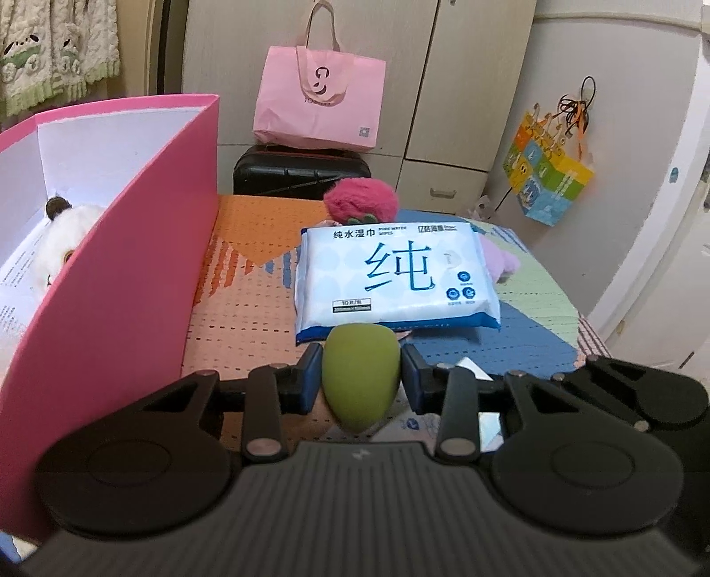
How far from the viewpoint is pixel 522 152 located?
79.1 centimetres

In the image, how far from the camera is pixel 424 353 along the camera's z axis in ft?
0.66

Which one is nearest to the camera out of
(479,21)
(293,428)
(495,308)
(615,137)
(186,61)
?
(293,428)

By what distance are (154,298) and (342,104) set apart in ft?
2.54

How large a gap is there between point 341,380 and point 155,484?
9.8cm

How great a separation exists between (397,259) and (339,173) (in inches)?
24.85

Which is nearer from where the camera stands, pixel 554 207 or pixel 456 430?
pixel 456 430

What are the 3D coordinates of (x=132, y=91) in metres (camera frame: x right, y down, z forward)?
(-0.738, -0.592, 0.768)

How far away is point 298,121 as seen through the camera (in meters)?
0.75

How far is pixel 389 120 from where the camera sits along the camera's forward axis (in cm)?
92.6

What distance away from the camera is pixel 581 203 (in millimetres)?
680

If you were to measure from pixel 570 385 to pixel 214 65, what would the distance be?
3.257ft

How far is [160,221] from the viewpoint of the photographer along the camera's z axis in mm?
119

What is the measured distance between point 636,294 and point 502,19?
0.90 metres

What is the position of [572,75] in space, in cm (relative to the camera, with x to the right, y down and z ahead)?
(61.0, -56.4, 66.8)

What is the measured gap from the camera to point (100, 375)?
0.06m

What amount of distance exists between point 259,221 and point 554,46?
1065mm

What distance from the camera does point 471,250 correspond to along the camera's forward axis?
207 mm

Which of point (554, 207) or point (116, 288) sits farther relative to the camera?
point (554, 207)

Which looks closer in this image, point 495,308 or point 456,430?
point 456,430

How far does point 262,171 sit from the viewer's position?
29.39 inches

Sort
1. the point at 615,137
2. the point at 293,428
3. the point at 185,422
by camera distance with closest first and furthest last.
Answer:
the point at 185,422 → the point at 293,428 → the point at 615,137

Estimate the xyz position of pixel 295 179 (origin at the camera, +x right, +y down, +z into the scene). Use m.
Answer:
(-0.152, -0.225, 0.764)
